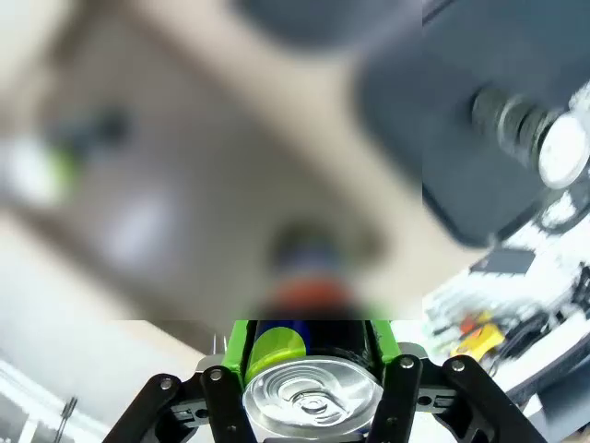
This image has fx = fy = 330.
Q1. Verify: point column 482, row 320 has smaller depth from the camera than the slim black Pepsi can at column 313, row 396. (yes/no)
A1. No.

Q2. Verify: point column 206, row 77 has smaller depth from the camera than point column 448, row 226. (yes/no)
A2. Yes.

Q3. Verify: point column 239, row 64 has smaller depth from the camera than point column 488, row 181. (yes/no)
A3. Yes.

Q4. Point column 107, row 46 — depth? (Unit: m)
A4. About 0.233 metres.

Q5. From where this photo was taken, how far away is point column 303, row 114? (Unit: m)
A5. About 0.276 metres.

Q6. How far are the slim black Pepsi can at column 313, row 396 and point column 303, row 114 from each other? (Unit: m)
A6. About 0.231 metres.

